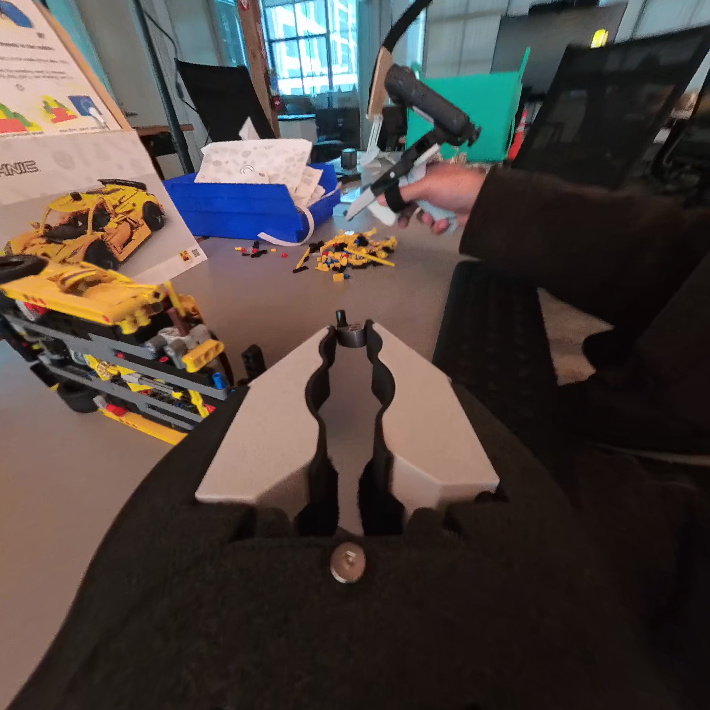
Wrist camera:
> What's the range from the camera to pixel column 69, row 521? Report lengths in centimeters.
19.2 centimeters.
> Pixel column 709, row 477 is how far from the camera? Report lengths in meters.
0.235 meters.
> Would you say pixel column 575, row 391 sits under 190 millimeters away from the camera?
No.
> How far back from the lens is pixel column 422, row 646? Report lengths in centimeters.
4.1 centimeters.
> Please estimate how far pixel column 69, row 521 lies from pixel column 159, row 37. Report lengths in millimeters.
5828 millimeters.
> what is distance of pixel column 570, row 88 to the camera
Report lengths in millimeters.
997 millimeters.
